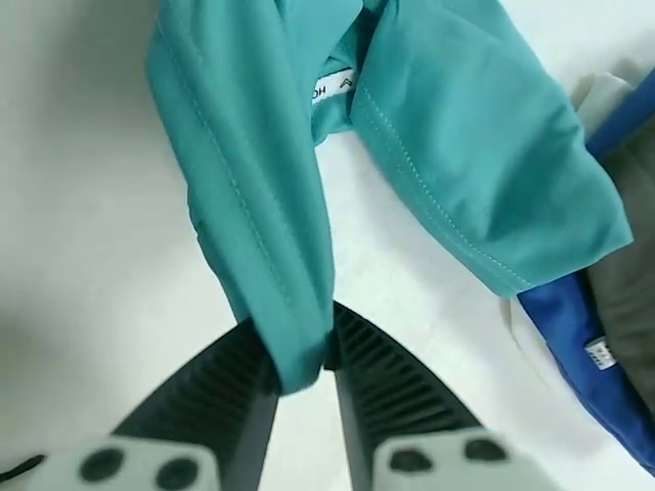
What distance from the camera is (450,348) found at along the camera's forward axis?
223 mm

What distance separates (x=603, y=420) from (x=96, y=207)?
23.8 centimetres

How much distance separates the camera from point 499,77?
6.68 inches

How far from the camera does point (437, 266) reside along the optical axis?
0.707ft

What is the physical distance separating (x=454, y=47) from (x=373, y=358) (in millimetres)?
121

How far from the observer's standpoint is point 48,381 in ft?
0.61

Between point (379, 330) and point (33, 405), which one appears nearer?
point (379, 330)

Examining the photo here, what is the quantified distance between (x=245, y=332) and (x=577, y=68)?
7.82 inches

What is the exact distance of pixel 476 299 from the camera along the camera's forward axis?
0.729 ft

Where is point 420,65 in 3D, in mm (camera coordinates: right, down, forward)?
(31, -66, 171)

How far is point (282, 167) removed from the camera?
0.380 feet

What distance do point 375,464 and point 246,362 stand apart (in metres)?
0.04

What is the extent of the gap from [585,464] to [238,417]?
23.6 centimetres

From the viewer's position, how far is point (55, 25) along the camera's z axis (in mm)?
170

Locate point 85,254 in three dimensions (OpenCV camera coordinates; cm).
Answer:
(-9.9, 0.3, 18.3)

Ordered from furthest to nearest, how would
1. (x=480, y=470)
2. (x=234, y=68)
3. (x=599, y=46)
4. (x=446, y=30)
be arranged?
(x=599, y=46) > (x=446, y=30) > (x=234, y=68) > (x=480, y=470)

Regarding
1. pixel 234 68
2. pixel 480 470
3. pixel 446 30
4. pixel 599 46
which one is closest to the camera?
pixel 480 470

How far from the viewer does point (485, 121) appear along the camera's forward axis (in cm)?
17.3

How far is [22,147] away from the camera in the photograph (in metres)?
0.17

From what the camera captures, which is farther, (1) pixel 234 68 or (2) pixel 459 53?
(2) pixel 459 53

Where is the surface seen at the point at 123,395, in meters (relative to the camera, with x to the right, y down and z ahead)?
(-0.089, 0.062, 0.192)

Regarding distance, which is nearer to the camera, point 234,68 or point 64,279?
point 234,68

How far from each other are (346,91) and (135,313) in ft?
0.41
